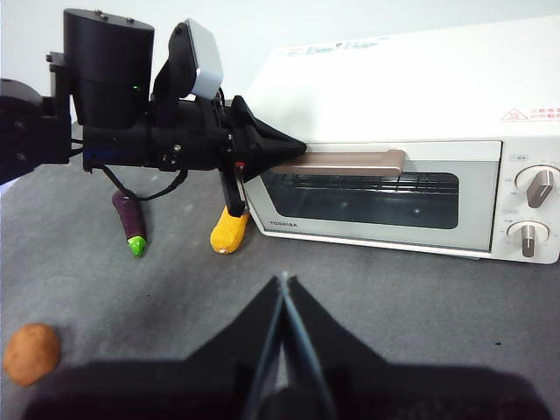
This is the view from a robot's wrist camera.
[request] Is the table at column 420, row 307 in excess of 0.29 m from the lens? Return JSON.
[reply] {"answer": true}
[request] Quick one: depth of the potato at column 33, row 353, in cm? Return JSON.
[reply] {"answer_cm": 51}
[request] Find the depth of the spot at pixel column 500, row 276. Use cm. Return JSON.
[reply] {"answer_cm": 46}
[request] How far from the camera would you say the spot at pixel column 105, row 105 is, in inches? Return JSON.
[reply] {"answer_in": 12}
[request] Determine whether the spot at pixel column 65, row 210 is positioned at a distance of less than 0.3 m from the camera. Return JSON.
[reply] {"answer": false}
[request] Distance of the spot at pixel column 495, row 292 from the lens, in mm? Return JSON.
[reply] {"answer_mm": 447}
